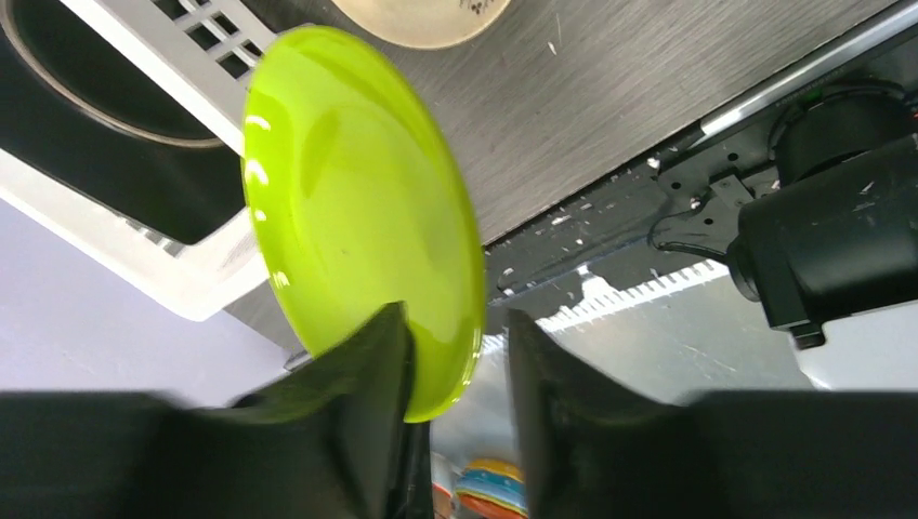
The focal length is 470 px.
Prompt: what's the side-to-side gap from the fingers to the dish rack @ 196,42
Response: 14.1 centimeters left

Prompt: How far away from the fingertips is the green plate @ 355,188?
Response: 6.9 centimeters

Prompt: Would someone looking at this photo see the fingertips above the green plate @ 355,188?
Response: no

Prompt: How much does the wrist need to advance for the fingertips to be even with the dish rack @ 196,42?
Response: 16.8 centimeters

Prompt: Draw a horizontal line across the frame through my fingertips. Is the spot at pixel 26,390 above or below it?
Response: below

